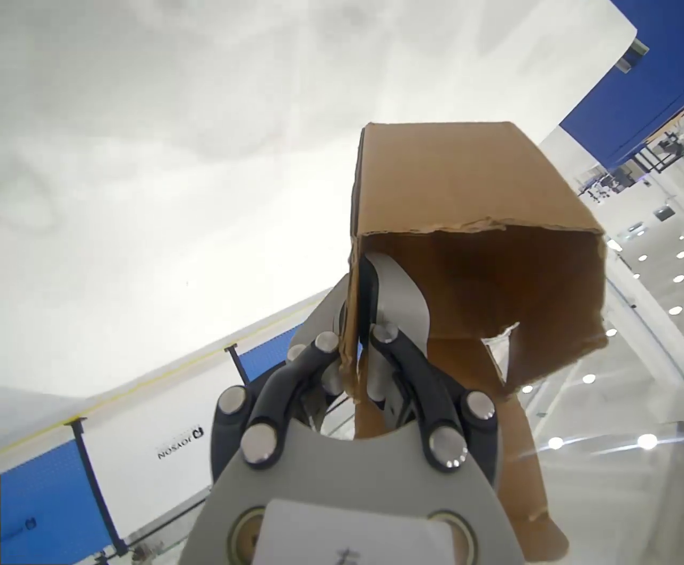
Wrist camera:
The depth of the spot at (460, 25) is 19 cm.
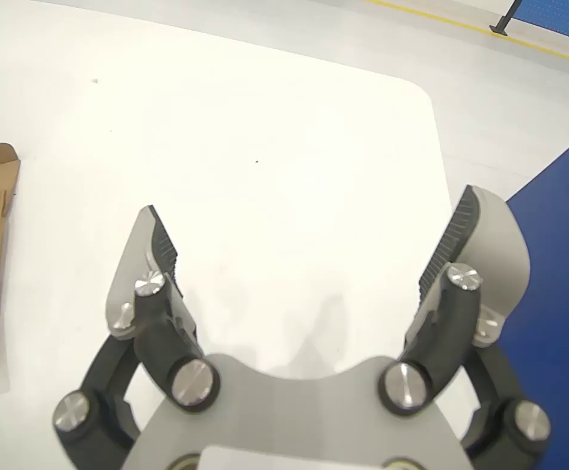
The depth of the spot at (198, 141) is 33 cm.
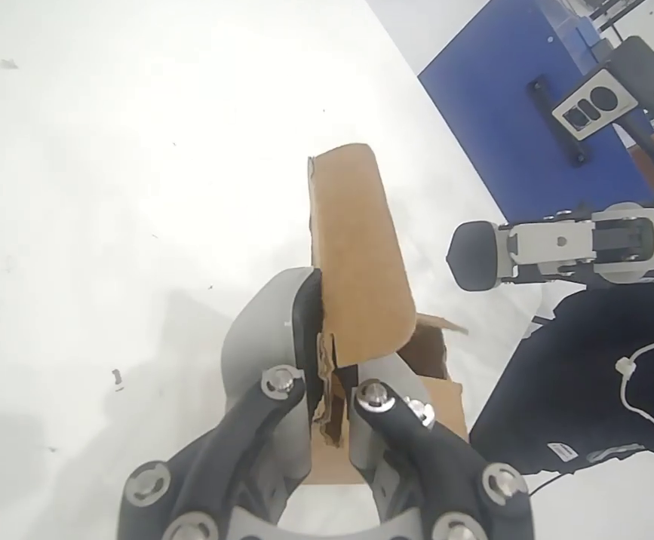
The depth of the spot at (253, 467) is 7 cm.
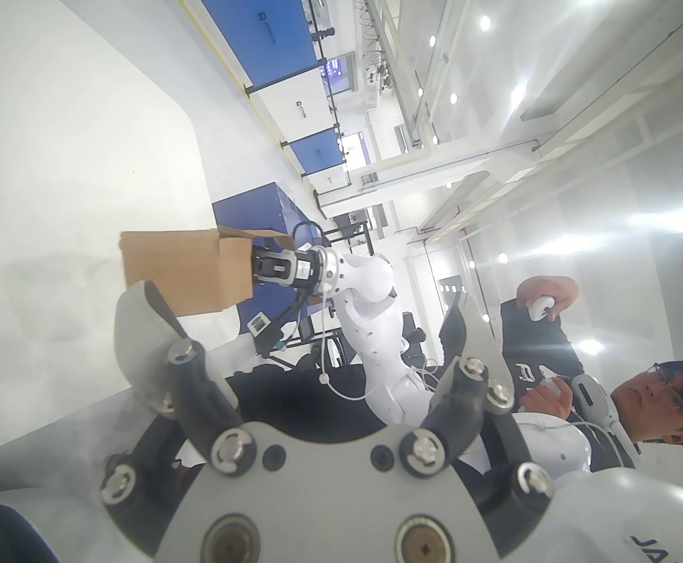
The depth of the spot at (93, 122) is 36 cm.
